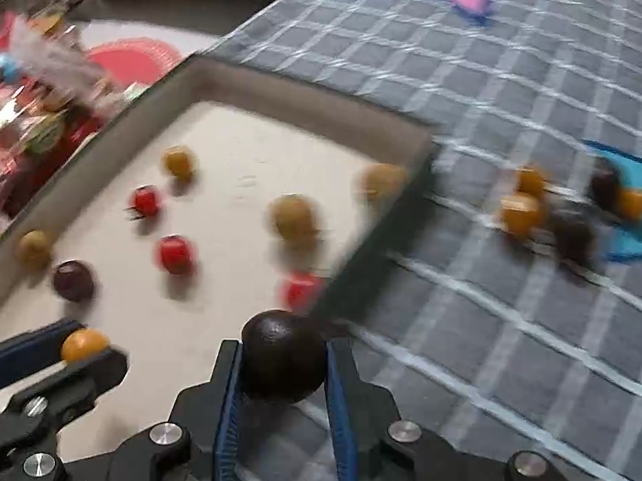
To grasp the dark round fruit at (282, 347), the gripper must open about twenty-three millimetres.
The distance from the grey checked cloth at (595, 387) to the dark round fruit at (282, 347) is one hundred forty-eight millimetres.
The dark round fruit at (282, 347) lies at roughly one hundred nine millimetres from the camera.
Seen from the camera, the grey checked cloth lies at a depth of one hundred forty-two millimetres.
